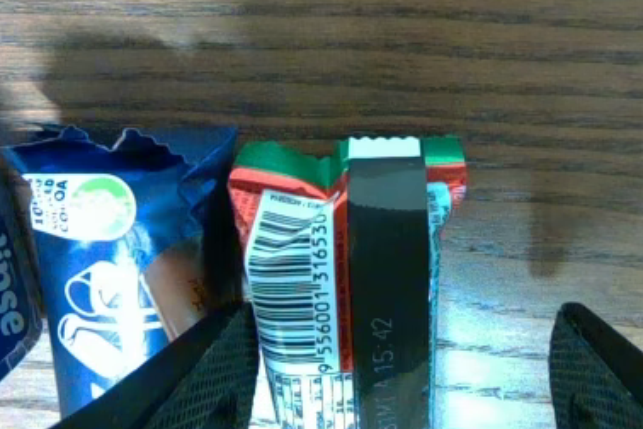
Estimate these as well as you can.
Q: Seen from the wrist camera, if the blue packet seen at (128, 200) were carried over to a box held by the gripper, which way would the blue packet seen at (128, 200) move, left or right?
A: right
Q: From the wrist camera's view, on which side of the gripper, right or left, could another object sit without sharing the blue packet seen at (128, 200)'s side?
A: right
